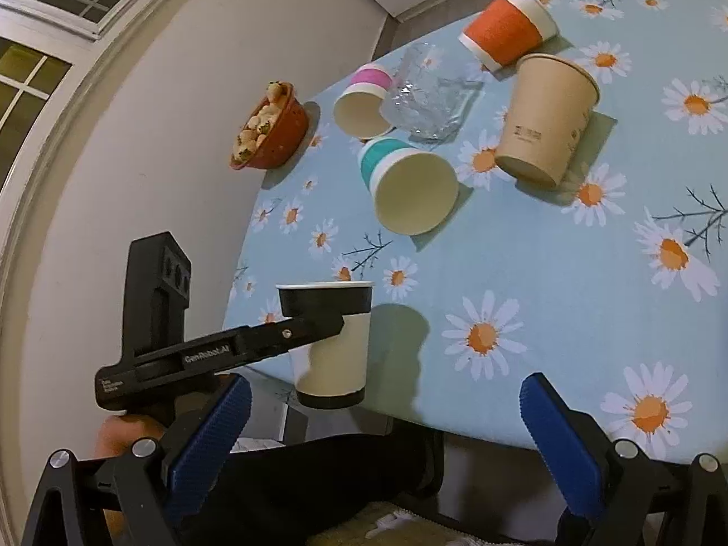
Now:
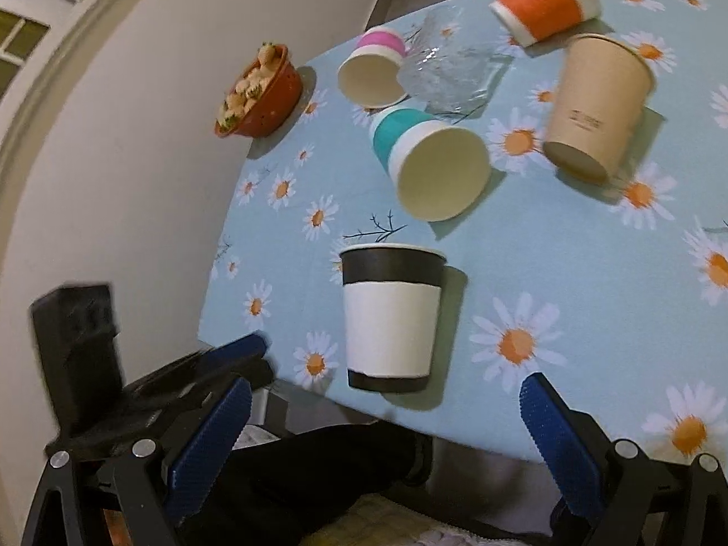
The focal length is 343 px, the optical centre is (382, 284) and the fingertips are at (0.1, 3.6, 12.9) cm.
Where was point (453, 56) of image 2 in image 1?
[427, 87]
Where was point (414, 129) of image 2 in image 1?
[387, 157]
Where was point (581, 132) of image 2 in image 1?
[523, 145]
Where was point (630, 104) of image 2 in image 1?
[571, 113]
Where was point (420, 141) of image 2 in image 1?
[389, 169]
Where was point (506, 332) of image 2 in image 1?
[473, 326]
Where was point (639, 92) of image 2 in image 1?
[582, 101]
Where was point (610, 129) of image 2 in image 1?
[550, 138]
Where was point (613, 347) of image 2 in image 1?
[568, 333]
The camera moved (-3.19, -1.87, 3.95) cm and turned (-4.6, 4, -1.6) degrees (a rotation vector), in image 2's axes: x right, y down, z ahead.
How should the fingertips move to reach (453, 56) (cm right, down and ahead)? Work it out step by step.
Match in image 1: (427, 87)
Lens distortion: too large to triangulate
Depth ≈ 23.4 cm
Right of the camera ≈ 5.9 cm
Down from the camera ≈ -19.0 cm
Offset = (right, down, depth) − fingertips = (5.9, -19.0, 23.4) − (0.1, 3.6, 12.9) = (5.8, -22.6, 10.5) cm
Would closing now pinch that exact spot? no
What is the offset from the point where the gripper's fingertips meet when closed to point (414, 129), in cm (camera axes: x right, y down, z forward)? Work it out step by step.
Match in image 1: (387, 157)
Lens distortion: small
With the camera's turn undone = (387, 157) rotated by (4.6, -4, 1.6) degrees = (367, 124)
Shift in x = 367 − 414 = -47 px
Pixels from centre = 367 − 382 = -15 px
Depth = (focal length × move right − pixels from centre × move ahead) / shift = (343 × (-3.19) − (-15) × 3.95) / (-47) = (-1094.17 − (-59.25)) / (-47) = -1034.92 / (-47) = 22.0 cm
Right of the camera ≈ 2.2 cm
Down from the camera ≈ -10.8 cm
Offset = (right, down, depth) − fingertips = (2.2, -10.8, 22.0) − (0.1, 3.6, 12.9) = (2.1, -14.4, 9.1) cm
Would closing now pinch that exact spot? no
